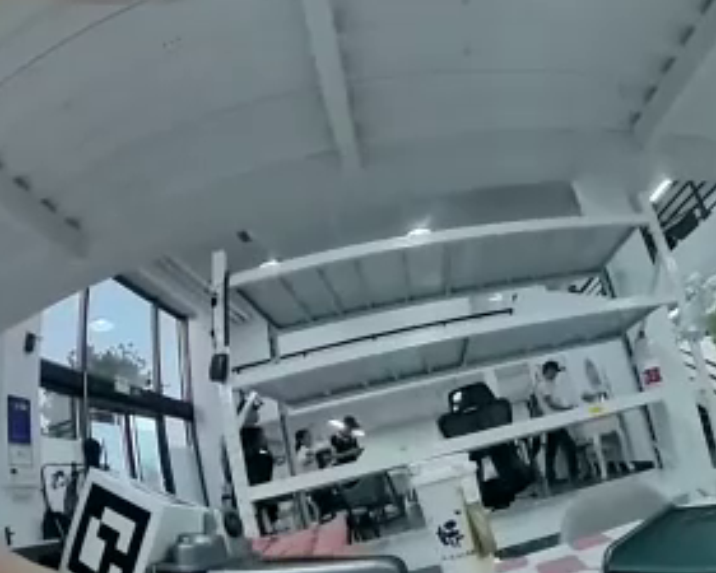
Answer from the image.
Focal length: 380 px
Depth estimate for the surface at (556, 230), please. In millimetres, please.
1638 mm
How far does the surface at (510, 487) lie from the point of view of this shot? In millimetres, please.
2124 mm
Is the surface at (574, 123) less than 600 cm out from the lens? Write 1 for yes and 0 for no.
1
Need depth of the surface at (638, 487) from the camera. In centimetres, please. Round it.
65 cm
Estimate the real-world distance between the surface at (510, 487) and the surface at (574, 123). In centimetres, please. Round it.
253 cm
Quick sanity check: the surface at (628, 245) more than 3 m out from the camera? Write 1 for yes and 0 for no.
0
